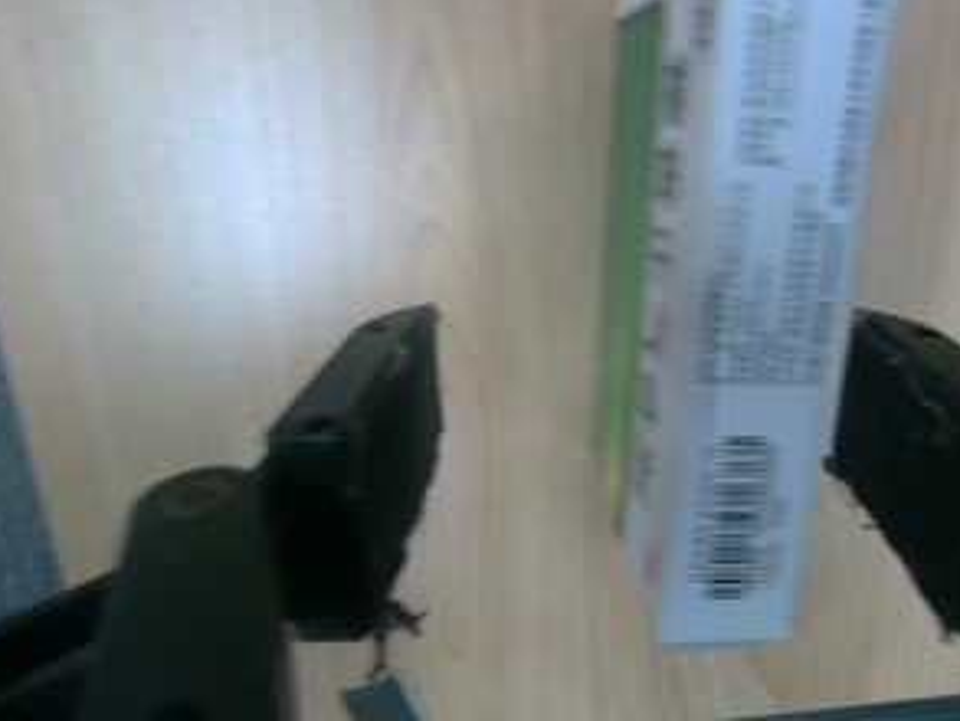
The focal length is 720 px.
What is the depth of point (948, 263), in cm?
23.3
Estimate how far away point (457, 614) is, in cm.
25.2
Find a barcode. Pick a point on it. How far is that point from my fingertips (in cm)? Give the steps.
Where the fingertips would meet: at (625, 368), depth: about 11.2 cm
Barcode: at (725, 548), depth: about 14.0 cm
Forward = object depth - fingertip depth = 14.0 - 11.2 = 2.8 cm
Right of the fingertips: about 2.2 cm
Down from the fingertips: about 3.7 cm
Total distance = sqrt(forward^2 + right^2 + down^2) = sqrt(2.8^2 + 2.2^2 + 3.7^2) = 5.1 cm
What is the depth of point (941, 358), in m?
0.084
